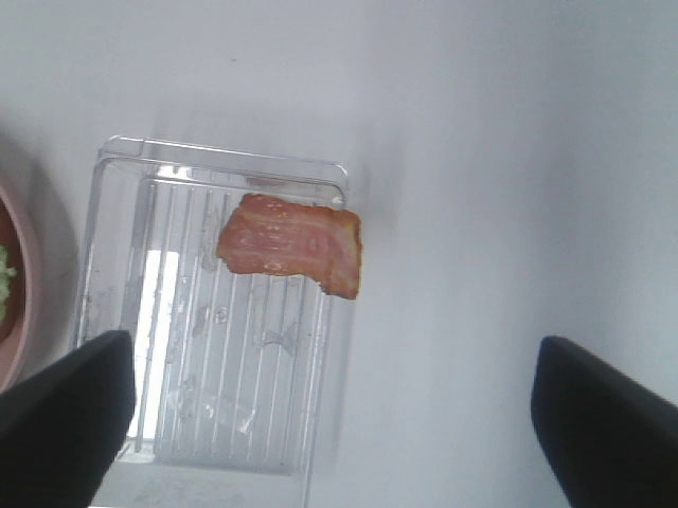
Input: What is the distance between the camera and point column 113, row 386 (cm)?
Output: roughly 10.8 cm
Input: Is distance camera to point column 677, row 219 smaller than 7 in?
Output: no
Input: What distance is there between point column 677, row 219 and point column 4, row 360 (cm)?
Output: roughly 42.0 cm
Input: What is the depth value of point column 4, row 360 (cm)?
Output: roughly 31.0 cm
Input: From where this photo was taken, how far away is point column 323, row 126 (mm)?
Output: roughly 330 mm
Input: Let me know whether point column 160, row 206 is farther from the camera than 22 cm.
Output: yes
